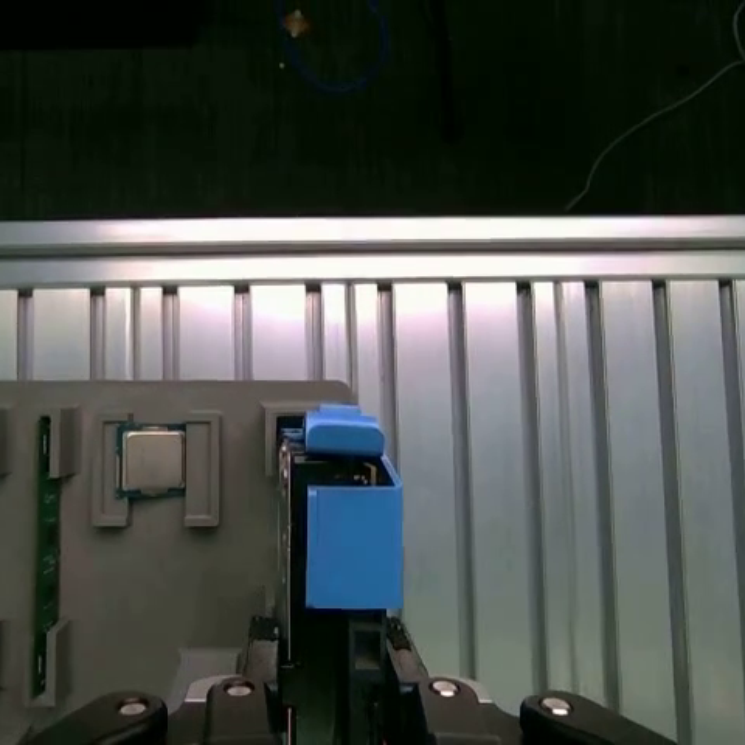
Query: What depth does the camera see the plate at? Tell me briefly.
Result: Depth: 321 millimeters.
Query: The processor — how wide is it in reality? Tell me briefly.
Result: Approximately 31 millimeters.
Query: Depth of the memory stick from the viewer? Tell me briefly.
Result: Looks like 302 millimeters.
Query: What's the depth of the processor in this frame? Tell me briefly.
Result: 315 millimeters.
